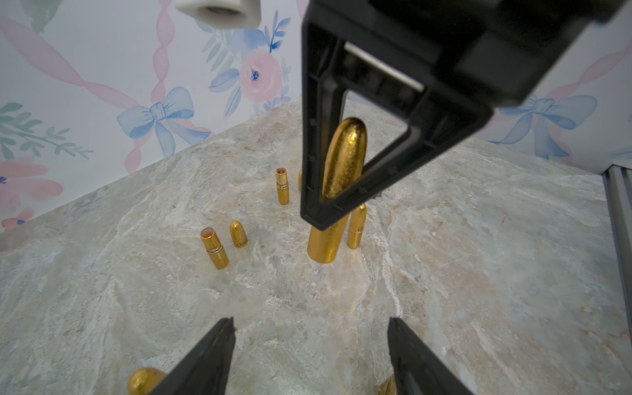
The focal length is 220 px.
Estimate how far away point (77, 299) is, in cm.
26.5
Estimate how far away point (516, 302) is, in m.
0.258
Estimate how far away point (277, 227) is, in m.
0.339
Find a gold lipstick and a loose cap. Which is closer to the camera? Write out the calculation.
Gold lipstick: at (342, 164), depth ≈ 10.3 cm
Loose cap: at (238, 234), depth ≈ 30.1 cm
Compare the depths: 10.3 < 30.1
Closer to the camera: gold lipstick
